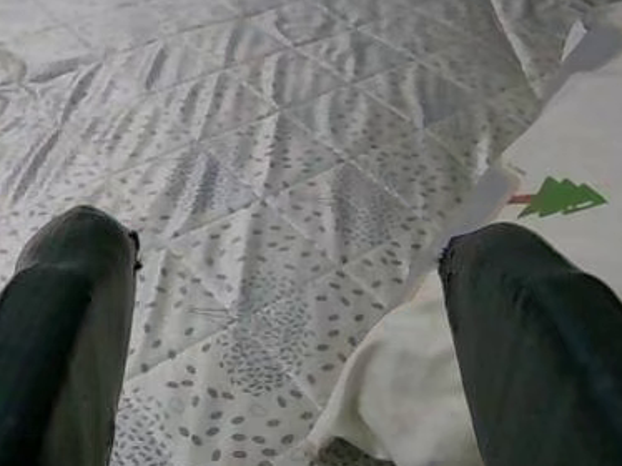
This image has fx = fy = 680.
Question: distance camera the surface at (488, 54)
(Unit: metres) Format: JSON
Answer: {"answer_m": 0.801}

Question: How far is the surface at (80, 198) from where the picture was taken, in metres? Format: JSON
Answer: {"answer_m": 0.576}

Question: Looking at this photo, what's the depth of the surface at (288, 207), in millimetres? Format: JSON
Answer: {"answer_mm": 591}

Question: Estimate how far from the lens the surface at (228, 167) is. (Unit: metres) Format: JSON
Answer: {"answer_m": 0.623}

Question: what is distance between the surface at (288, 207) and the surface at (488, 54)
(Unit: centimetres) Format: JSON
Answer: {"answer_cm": 35.9}

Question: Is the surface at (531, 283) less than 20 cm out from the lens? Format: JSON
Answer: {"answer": true}

